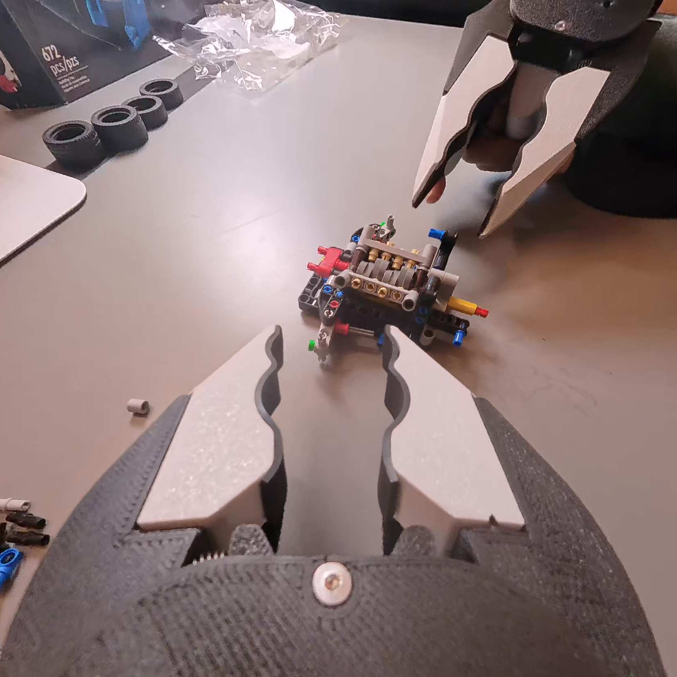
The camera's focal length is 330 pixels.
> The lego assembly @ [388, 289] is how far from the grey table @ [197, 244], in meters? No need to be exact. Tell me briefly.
It's about 0.16 meters.
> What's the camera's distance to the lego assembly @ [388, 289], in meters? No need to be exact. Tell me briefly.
About 0.18 meters from the camera.
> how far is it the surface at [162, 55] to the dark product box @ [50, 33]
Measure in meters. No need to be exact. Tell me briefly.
Estimated: 0.14 meters.
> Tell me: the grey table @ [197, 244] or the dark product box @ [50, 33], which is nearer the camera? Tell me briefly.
The grey table, by the look of it.
